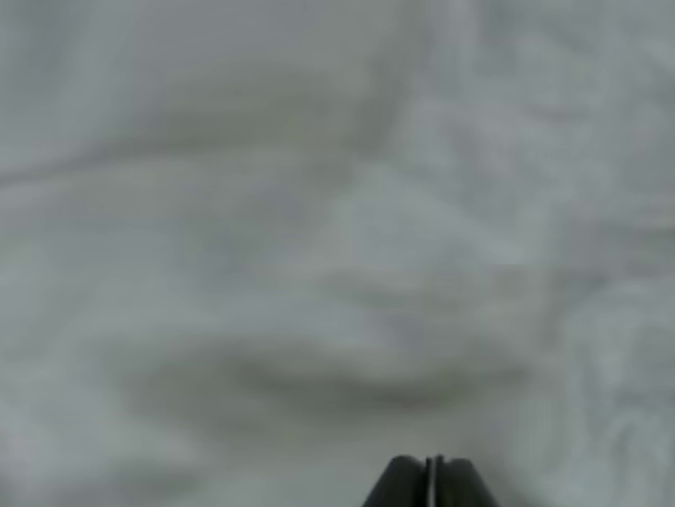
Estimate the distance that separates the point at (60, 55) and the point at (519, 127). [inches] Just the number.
5.3
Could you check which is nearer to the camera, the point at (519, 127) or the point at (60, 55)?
point at (519, 127)
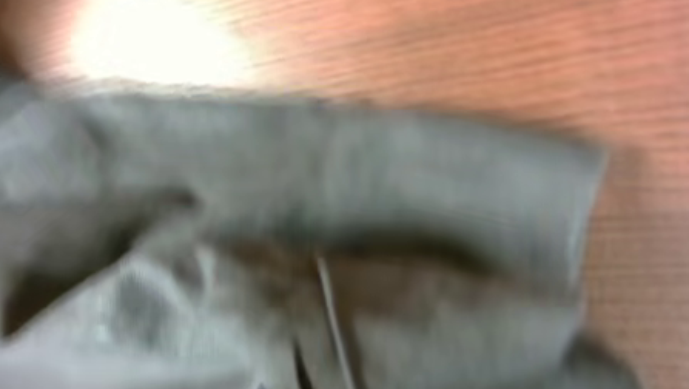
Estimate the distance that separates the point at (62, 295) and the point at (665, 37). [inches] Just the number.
6.8
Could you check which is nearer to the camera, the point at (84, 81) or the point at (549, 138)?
point at (549, 138)
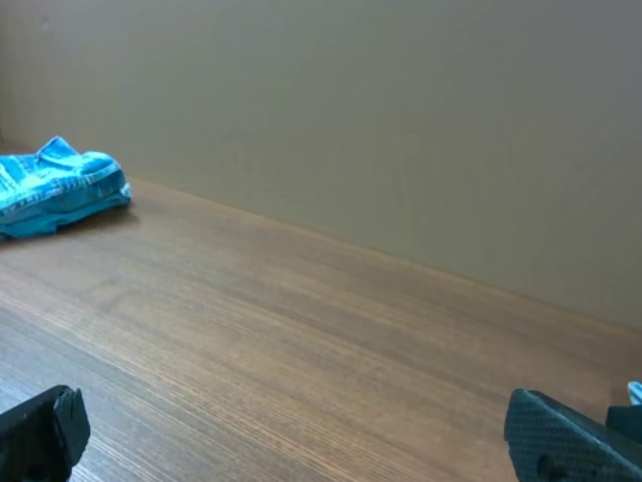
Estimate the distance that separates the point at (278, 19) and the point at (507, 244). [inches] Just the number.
16.5
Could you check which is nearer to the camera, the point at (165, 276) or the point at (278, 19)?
point at (165, 276)
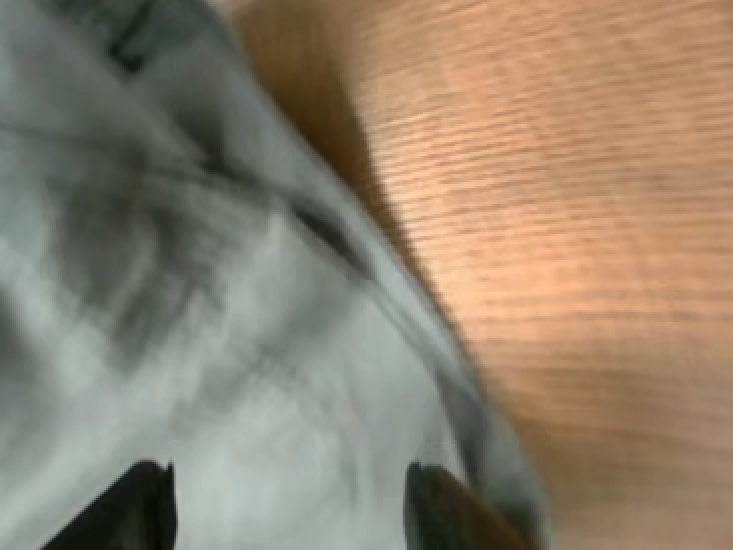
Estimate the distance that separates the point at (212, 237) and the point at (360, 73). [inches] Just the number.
2.1
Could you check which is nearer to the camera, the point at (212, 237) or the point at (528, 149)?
point at (528, 149)
